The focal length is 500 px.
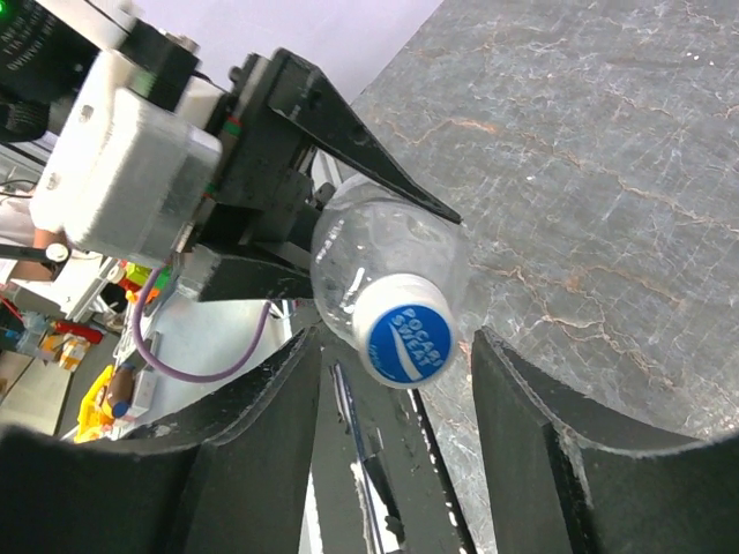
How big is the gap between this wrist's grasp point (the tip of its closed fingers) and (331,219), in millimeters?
69

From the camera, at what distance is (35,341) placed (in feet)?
15.495

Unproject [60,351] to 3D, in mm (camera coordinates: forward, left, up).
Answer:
(4516, 2690, -652)

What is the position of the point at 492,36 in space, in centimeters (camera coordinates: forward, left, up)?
(50.9, -12.8, 25.0)

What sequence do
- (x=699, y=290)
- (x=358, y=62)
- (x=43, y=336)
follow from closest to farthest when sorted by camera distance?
(x=699, y=290), (x=358, y=62), (x=43, y=336)

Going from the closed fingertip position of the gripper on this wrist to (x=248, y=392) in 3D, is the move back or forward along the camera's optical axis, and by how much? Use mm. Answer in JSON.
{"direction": "back", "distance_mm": 54}

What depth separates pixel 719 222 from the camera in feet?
0.850

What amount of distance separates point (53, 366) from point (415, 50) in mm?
5125

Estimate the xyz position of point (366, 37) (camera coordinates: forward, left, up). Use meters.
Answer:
(0.718, 0.003, 0.345)

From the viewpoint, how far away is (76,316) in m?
1.419

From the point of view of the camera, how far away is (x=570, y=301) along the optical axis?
30.6cm

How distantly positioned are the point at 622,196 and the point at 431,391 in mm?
186

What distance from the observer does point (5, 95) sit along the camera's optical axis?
189 millimetres

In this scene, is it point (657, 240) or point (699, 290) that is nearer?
point (699, 290)

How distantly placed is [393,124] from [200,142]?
0.472 metres

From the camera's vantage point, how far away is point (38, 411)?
4452 millimetres

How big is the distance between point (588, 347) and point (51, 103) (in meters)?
0.287

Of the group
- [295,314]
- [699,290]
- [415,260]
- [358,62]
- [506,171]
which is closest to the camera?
[415,260]

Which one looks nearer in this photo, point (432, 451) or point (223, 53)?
point (432, 451)

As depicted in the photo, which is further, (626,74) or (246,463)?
(626,74)

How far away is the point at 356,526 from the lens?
1.144 ft

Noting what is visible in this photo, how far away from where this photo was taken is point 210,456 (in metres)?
0.062

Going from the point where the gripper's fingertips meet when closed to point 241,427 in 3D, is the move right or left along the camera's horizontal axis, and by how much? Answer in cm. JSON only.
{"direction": "left", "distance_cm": 2.8}

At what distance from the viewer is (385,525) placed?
13.15 inches

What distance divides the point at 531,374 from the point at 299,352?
0.174ft

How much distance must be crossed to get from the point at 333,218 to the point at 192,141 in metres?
0.074

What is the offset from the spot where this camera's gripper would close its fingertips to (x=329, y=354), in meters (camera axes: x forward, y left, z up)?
(0.312, 0.044, -0.054)
